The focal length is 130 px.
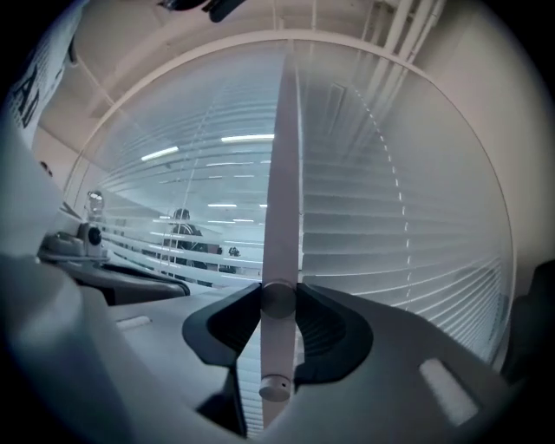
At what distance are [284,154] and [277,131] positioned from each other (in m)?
0.033

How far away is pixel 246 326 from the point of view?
77 millimetres

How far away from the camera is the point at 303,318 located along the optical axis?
0.086 meters

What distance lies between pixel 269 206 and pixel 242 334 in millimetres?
100

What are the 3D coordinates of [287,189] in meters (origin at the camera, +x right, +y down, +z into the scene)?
(0.008, -0.027, 0.115)

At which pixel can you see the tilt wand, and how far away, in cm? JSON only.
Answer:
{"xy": [284, 173], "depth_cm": 11.8}

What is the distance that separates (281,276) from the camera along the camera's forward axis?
0.102 metres

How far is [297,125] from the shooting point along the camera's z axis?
5.09 inches

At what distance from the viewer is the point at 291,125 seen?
0.424 ft

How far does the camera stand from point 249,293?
0.080 m

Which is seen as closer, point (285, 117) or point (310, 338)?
point (310, 338)

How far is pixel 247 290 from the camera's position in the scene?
83mm

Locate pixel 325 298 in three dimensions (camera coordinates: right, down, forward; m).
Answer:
(0.028, 0.046, 0.067)

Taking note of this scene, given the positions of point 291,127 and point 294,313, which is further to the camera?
point 291,127

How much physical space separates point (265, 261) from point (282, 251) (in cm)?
1.6

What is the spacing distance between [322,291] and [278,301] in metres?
0.039

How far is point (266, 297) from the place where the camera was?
0.096 m
